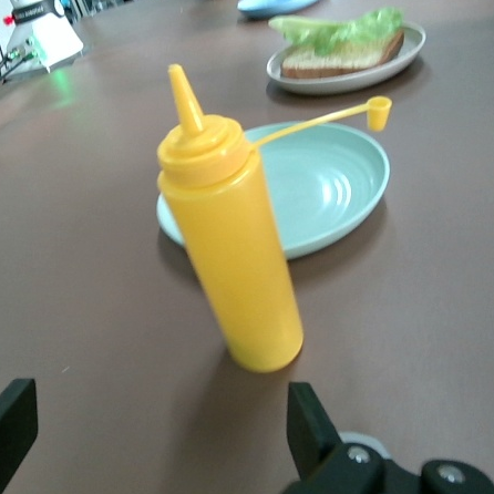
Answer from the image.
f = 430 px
hand lateral shift for the mint green plate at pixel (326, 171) ... right by 5 inches
fingers to the mint green plate forward along the gripper's axis ... 9 inches
required lateral move for the yellow squeeze bottle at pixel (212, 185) ... right
